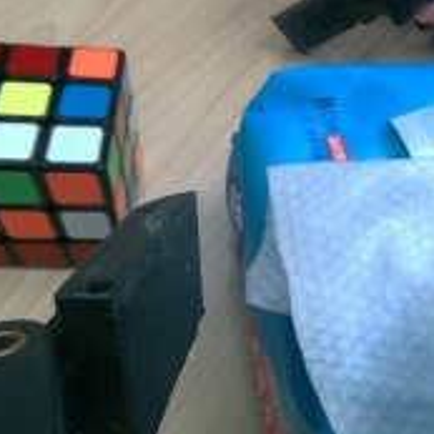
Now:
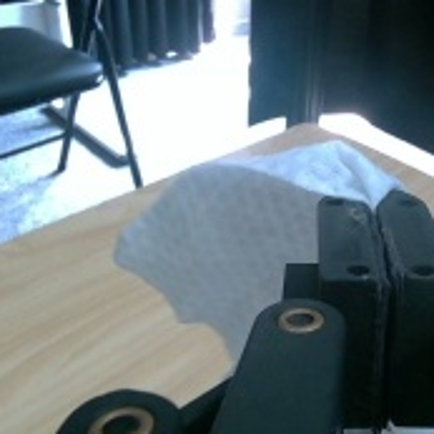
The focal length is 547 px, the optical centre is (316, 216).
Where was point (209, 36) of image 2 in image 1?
out of view
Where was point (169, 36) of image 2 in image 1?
out of view
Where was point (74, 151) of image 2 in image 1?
out of view
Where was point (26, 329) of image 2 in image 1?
out of view
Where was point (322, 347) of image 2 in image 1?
on the gripper
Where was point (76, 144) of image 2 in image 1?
out of view
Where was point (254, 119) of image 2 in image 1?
out of view
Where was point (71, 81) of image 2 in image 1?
out of view
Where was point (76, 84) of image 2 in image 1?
out of view
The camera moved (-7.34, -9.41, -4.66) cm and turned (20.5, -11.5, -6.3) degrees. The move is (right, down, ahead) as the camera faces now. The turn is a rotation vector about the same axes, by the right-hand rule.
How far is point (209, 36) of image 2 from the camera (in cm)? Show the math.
Same point in image 1: out of view, so can't triangulate
Estimated depth ≈ 249.4 cm
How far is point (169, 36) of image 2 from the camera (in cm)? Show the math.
Same point in image 1: out of view, so can't triangulate
Estimated depth ≈ 235.8 cm
